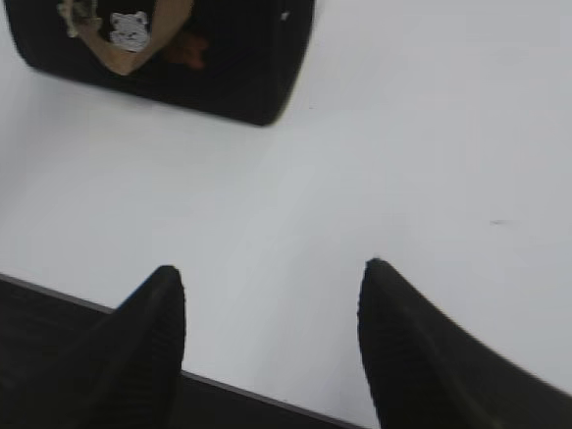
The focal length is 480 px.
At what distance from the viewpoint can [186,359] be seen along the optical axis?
12.46 inches

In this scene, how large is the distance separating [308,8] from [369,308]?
1.280ft

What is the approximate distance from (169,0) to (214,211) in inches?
6.17

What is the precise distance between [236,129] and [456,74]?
22.9 cm

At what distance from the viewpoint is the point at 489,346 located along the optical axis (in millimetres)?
334

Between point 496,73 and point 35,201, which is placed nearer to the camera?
point 35,201

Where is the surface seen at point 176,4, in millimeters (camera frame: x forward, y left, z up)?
(343, 79, 151)

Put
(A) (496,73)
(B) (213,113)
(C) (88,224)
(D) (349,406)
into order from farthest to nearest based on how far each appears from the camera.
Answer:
(A) (496,73)
(B) (213,113)
(C) (88,224)
(D) (349,406)

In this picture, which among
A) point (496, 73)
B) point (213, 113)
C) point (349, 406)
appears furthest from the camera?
point (496, 73)

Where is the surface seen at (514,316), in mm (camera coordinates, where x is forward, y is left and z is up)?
(347, -161, -72)

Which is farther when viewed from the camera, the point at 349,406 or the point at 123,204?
the point at 123,204

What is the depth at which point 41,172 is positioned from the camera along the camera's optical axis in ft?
1.27

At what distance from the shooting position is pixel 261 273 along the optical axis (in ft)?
1.15

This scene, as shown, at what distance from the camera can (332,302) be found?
343 mm

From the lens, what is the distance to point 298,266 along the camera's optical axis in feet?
1.17

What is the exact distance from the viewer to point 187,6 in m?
0.34

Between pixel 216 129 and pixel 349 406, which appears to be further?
pixel 216 129

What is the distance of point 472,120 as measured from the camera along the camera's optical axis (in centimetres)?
44.7

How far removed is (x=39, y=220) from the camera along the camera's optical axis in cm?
36.3

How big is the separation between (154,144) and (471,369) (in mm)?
370

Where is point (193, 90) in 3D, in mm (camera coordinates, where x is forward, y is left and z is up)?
(407, 78, 105)

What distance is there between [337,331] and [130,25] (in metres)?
0.29

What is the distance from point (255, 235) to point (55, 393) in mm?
300
